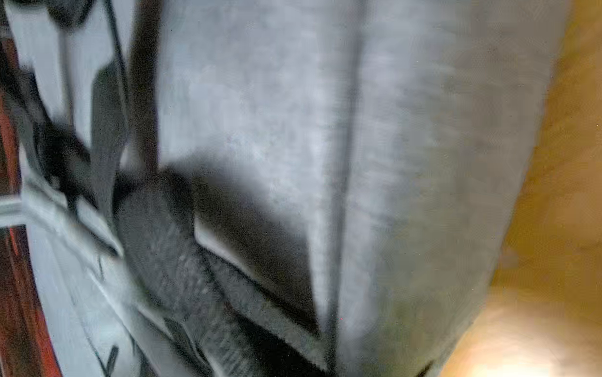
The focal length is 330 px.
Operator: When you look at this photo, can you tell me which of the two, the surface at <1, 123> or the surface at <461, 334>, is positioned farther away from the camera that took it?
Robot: the surface at <1, 123>
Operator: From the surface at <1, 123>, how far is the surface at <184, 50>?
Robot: 720 mm
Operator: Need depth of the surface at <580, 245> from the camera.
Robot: 74 mm
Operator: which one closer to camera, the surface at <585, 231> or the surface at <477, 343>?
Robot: the surface at <585, 231>
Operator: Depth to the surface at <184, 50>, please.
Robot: 106 mm
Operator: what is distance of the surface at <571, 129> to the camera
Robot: 73 mm
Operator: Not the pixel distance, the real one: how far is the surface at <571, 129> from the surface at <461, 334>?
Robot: 63 mm
